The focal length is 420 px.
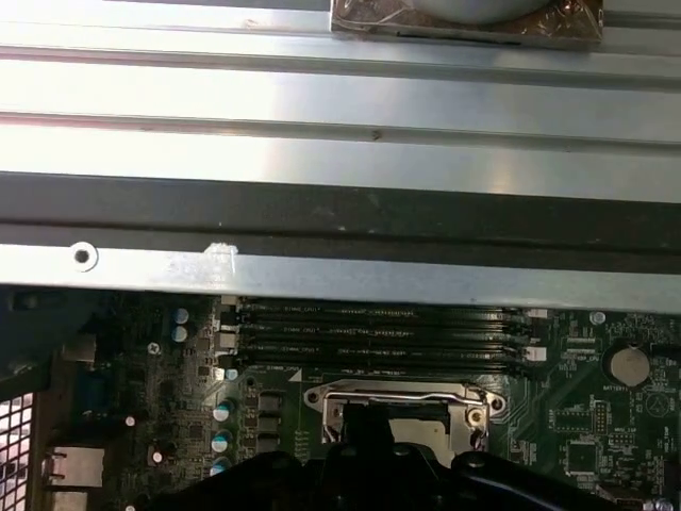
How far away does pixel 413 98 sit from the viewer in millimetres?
249

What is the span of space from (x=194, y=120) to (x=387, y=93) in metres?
0.115

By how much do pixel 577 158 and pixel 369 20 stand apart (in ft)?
0.476

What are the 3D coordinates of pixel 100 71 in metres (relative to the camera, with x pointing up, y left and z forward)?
(0.111, 0.139, 0.245)

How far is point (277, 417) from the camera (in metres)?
0.210

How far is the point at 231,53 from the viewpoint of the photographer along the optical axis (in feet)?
0.816

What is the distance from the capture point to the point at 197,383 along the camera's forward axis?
0.702ft

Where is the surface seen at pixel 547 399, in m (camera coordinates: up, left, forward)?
(-0.072, -0.108, 0.216)

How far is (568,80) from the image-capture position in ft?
0.825

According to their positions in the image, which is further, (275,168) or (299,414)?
(275,168)

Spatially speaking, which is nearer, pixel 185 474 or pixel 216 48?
pixel 185 474

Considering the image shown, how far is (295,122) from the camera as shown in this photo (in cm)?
24.7

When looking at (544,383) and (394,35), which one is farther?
(394,35)

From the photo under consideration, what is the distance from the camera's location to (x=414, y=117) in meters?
0.248

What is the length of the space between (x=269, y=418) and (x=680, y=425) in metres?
0.211

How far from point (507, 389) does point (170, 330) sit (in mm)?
175

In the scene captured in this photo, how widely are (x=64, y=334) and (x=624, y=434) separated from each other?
0.264 m

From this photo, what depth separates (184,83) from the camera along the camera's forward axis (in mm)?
246

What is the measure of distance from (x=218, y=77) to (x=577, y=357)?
0.252m

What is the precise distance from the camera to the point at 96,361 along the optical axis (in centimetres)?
21.1

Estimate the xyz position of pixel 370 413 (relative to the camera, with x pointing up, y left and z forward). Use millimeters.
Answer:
(-51, -11, 141)
